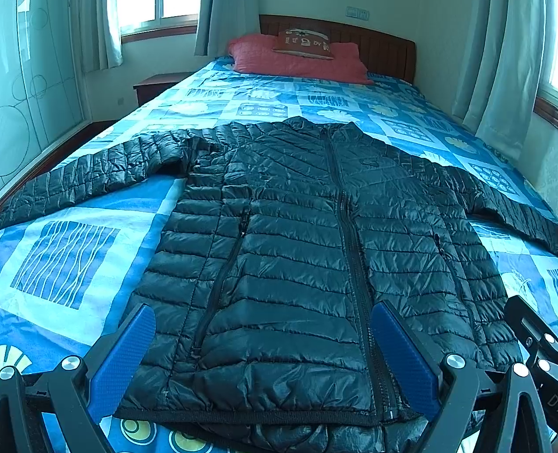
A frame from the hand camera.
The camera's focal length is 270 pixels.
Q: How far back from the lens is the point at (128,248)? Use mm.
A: 327 mm
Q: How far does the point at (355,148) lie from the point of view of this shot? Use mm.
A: 593 mm
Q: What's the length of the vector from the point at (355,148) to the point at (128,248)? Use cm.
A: 51.2 cm
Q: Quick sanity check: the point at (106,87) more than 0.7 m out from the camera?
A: yes
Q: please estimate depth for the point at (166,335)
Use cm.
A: 22.5 cm
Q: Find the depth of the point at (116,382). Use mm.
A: 65 mm
